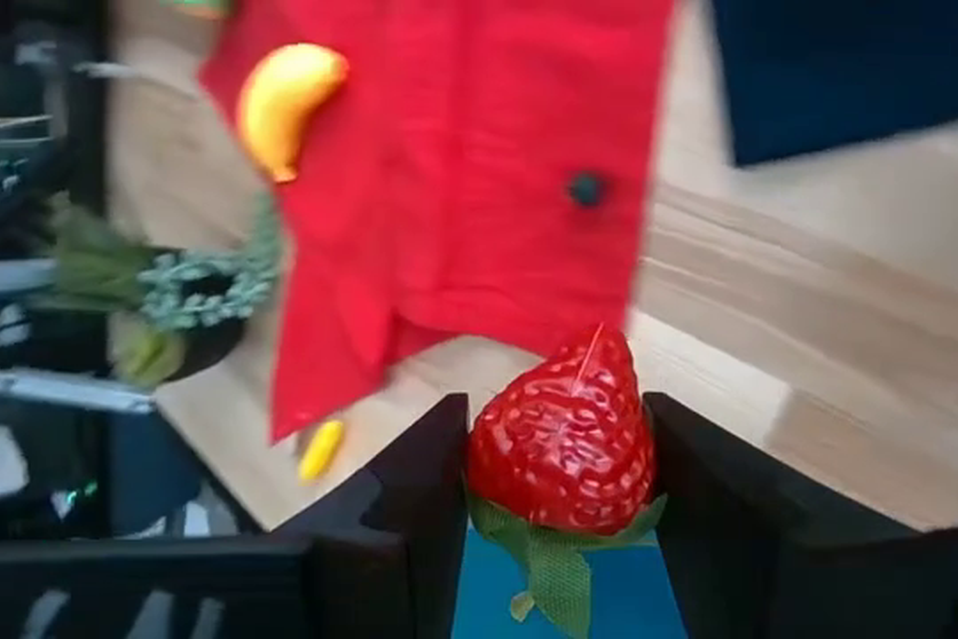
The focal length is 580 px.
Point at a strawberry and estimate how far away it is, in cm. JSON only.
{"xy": [561, 442], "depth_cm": 8.5}
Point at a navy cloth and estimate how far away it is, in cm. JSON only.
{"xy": [857, 70], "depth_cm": 18.2}
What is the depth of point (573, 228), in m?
0.254
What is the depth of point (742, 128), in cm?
20.4
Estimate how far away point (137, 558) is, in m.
0.035
